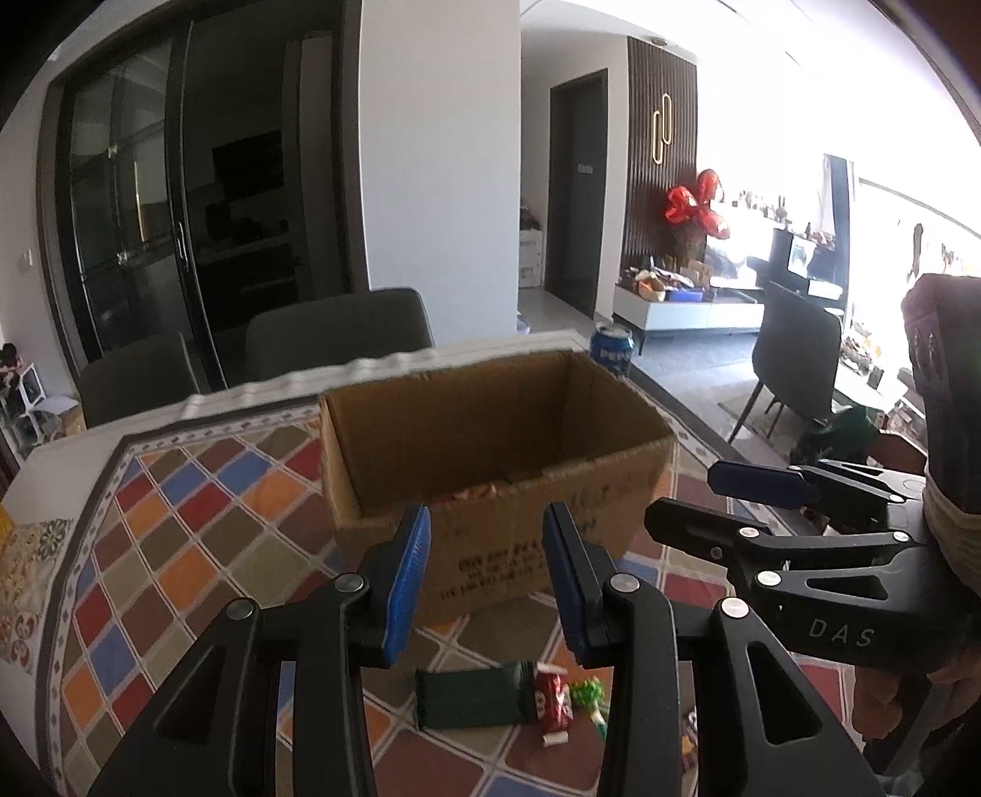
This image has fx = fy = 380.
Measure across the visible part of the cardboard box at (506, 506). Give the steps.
True size ≈ 19.8 cm
Opposite edges: (480, 363), (522, 594)
Size in pixels = √((522 - 480)² + (594 - 363)²) = 235 px
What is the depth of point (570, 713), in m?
0.195
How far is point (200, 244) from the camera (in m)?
2.376
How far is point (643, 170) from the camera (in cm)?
200.2
